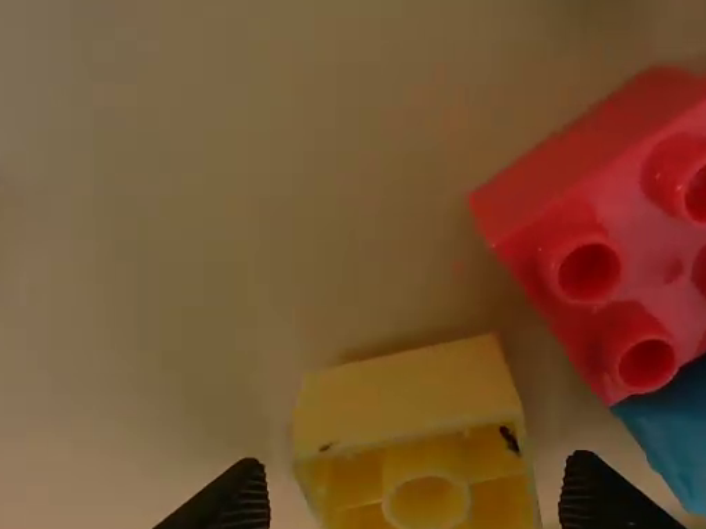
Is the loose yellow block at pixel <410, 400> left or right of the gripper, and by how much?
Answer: left by 1 millimeter
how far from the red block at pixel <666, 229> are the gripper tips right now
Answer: 59 millimeters
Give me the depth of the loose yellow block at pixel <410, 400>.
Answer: 81 millimeters
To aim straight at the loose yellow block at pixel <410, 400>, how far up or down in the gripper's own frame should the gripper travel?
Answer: up by 22 millimeters
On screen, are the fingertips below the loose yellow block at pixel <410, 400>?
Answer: yes
